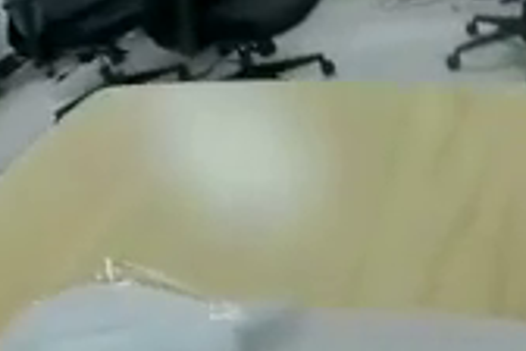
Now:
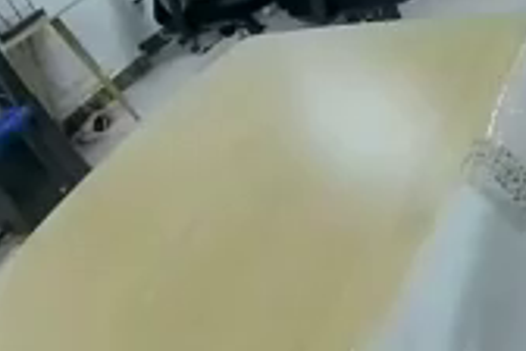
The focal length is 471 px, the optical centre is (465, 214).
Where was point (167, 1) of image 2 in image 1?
[21, 21]
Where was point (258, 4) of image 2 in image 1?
[121, 29]
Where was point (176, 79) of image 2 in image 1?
[34, 110]
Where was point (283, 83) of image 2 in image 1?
[147, 163]
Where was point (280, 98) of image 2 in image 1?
[144, 187]
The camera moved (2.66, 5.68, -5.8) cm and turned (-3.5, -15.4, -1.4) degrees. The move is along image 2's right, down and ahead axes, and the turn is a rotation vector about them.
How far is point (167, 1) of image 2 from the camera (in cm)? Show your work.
Match in image 1: (21, 21)
Lens distortion: too large to triangulate
Depth by eye ≈ 162.2 cm
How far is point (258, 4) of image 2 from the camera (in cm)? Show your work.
Match in image 1: (121, 29)
Lens distortion: too large to triangulate
Depth by eye ≈ 168.5 cm
